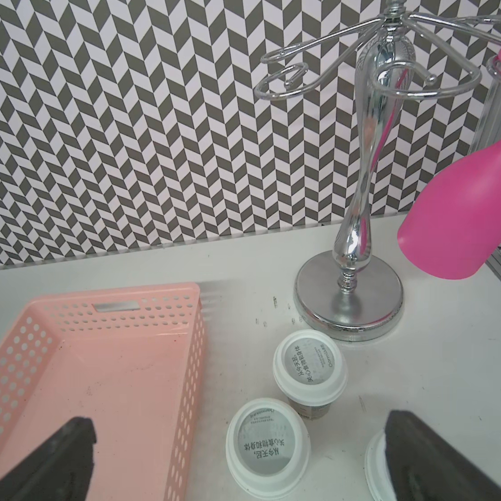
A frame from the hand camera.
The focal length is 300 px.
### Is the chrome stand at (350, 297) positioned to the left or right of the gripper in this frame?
Right.

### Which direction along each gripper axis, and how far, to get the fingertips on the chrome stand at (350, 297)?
17.3 cm to the right; 14.6 cm down; 28.2 cm forward.

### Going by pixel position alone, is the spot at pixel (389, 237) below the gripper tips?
No.

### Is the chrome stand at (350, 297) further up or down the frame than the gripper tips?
Up.

